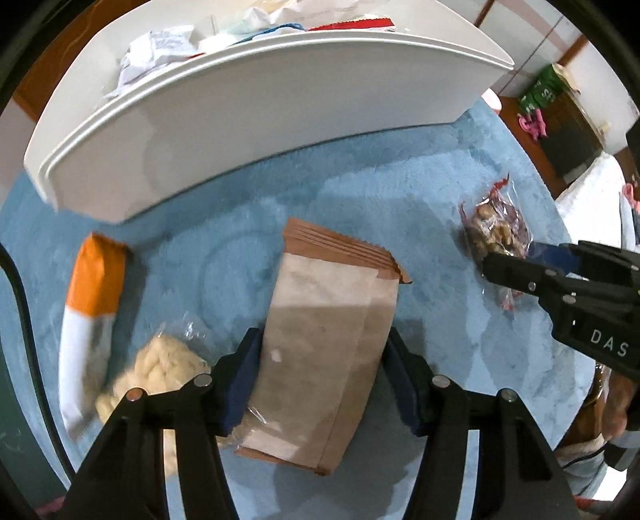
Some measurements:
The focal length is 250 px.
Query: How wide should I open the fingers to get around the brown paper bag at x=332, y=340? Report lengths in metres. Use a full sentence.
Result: A grasp on the brown paper bag at x=332, y=340 requires a jaw opening of about 0.050 m.
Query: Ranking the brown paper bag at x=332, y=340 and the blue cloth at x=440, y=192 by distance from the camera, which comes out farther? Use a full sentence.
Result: Between the blue cloth at x=440, y=192 and the brown paper bag at x=332, y=340, the one that lies farther from the camera is the blue cloth.
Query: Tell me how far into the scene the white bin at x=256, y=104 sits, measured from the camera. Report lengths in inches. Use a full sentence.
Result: Looking through the camera, the white bin at x=256, y=104 is about 3.3 in away.
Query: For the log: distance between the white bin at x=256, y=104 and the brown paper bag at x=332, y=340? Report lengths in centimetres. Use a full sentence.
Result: distance from the white bin at x=256, y=104 to the brown paper bag at x=332, y=340 is roughly 10.3 cm
